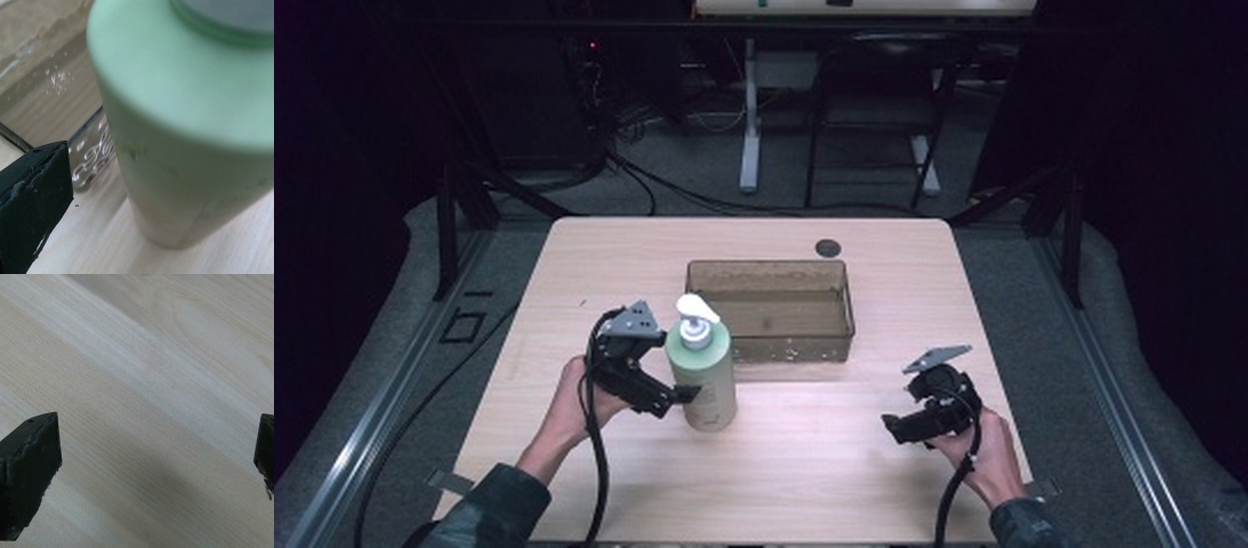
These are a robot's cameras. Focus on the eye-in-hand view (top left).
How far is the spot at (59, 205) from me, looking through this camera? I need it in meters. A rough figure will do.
About 0.09m

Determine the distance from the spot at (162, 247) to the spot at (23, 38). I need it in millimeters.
About 254mm

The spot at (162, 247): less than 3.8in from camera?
No

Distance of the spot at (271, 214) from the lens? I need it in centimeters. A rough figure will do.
About 21cm

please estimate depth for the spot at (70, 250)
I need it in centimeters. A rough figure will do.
About 21cm

